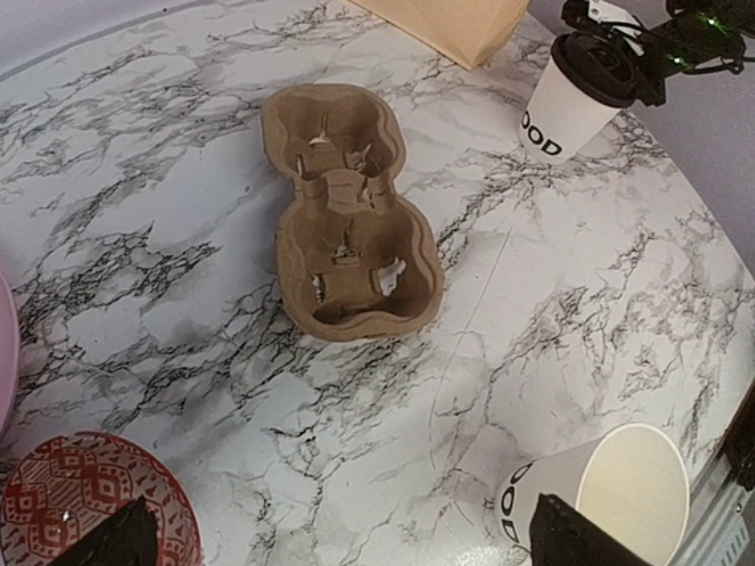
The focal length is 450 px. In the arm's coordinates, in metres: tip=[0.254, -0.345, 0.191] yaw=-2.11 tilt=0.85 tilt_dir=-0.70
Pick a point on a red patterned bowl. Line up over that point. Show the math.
Red patterned bowl: at (74, 480)
Where the gripper would land: (294, 497)
Offset right in the picture ≈ -0.135 m
Offset up in the picture ≈ 0.002 m
Picture right, in the arm's axes = (cos(yaw), sin(yaw)) = (cos(-2.11), sin(-2.11)) = (-0.513, -0.858)
Picture up, in the arm's axes = (-sin(yaw), cos(yaw)) = (0.858, -0.513)
Move = offset right * picture right + offset up * picture up = -0.135 * (-0.513, -0.858) + 0.002 * (0.858, -0.513) = (0.071, 0.115) m
Target = tip + move = (0.254, -0.345) + (0.071, 0.115) = (0.325, -0.230) m
Distance to move = sqrt(0.071^2 + 0.115^2) = 0.135 m
Lined up to begin with (within 0.02 m)? 0.135 >= 0.02, so no
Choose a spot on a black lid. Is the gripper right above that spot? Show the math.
Black lid: at (593, 65)
Where the gripper would land: (294, 497)
Offset right in the picture ≈ 0.227 m
Offset up in the picture ≈ 0.302 m
Picture right, in the arm's axes = (cos(yaw), sin(yaw)) = (cos(-2.11), sin(-2.11)) = (-0.513, -0.858)
Picture up, in the arm's axes = (-sin(yaw), cos(yaw)) = (0.858, -0.513)
Move = offset right * picture right + offset up * picture up = 0.227 * (-0.513, -0.858) + 0.302 * (0.858, -0.513) = (0.143, -0.350) m
Target = tip + move = (0.254, -0.345) + (0.143, -0.350) = (0.397, -0.695) m
Distance to move = sqrt(0.143^2 + (-0.350)^2) = 0.378 m
Lined up (within 0.02 m)? 0.378 >= 0.02, so no
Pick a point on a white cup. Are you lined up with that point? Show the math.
White cup: at (624, 480)
Where the gripper would land: (294, 497)
Offset right in the picture ≈ 0.189 m
Offset up in the picture ≈ -0.006 m (measured in the arm's xy plane; from this camera angle, the point appears above the landing spot)
Picture right, in the arm's axes = (cos(yaw), sin(yaw)) = (cos(-2.11), sin(-2.11)) = (-0.513, -0.858)
Picture up, in the arm's axes = (-sin(yaw), cos(yaw)) = (0.858, -0.513)
Move = offset right * picture right + offset up * picture up = 0.189 * (-0.513, -0.858) + (-0.006) * (0.858, -0.513) = (-0.102, -0.159) m
Target = tip + move = (0.254, -0.345) + (-0.102, -0.159) = (0.152, -0.504) m
Distance to move = sqrt((-0.102)^2 + (-0.159)^2) = 0.189 m
Lined up (within 0.02 m)? 0.189 >= 0.02, so no
